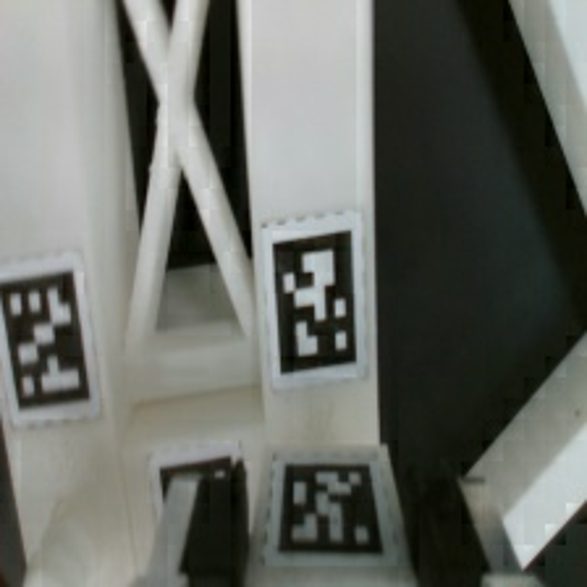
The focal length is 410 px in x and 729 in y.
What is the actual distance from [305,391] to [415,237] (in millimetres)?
113

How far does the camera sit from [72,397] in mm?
116

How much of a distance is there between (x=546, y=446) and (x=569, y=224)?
63mm

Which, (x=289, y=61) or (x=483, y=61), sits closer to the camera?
(x=289, y=61)

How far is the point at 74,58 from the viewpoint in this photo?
107mm

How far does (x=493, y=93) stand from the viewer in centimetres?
19.5

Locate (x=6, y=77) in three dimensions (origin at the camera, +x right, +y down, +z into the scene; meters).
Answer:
(-0.074, -0.030, 0.105)

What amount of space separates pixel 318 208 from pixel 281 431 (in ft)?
0.119

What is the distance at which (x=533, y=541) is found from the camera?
199 mm

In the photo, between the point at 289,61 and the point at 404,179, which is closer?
the point at 289,61

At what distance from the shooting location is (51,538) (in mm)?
114

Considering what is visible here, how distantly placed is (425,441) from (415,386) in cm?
2.0

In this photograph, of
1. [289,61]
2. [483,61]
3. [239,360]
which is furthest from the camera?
[483,61]

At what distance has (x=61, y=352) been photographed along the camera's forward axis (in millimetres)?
114

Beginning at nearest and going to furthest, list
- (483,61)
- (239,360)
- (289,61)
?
(289,61) → (239,360) → (483,61)

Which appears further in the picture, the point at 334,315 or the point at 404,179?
the point at 404,179

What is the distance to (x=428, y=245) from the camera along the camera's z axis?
207 millimetres

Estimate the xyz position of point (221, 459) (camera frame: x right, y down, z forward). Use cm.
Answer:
(-2.2, 2.7, 11.7)

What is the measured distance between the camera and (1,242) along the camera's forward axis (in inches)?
4.37

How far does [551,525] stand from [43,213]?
0.220 metres

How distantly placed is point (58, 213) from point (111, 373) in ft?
0.091

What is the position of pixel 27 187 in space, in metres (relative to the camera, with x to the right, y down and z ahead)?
(-0.071, -0.015, 0.109)

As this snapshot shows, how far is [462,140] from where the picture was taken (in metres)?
0.199
